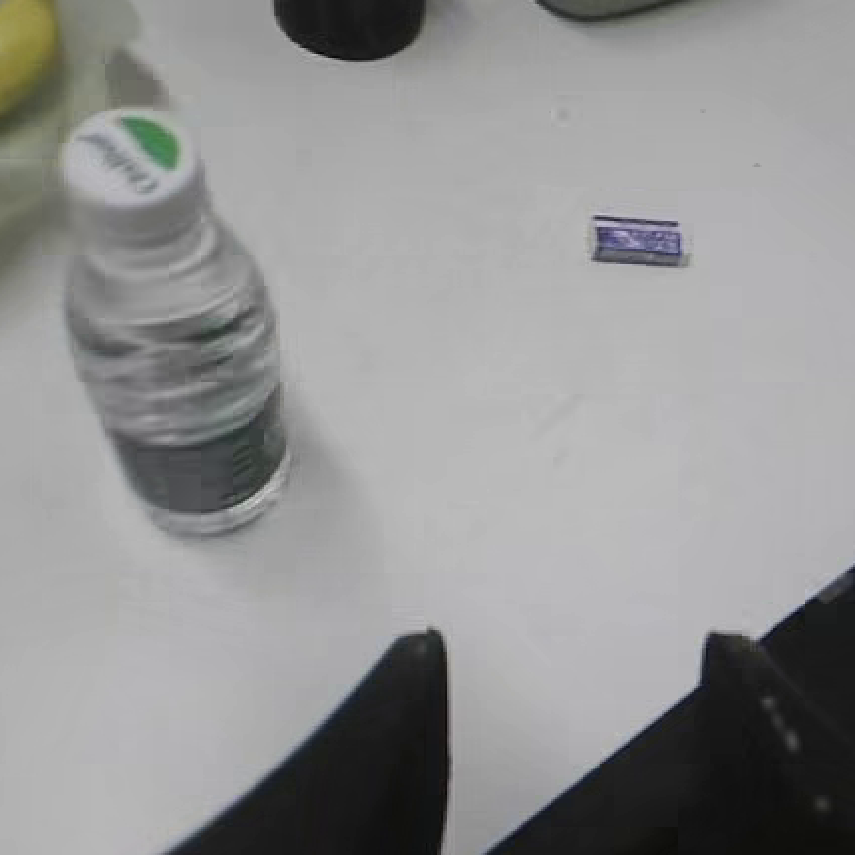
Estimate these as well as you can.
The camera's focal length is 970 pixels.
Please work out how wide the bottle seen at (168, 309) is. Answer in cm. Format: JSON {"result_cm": 5.4}
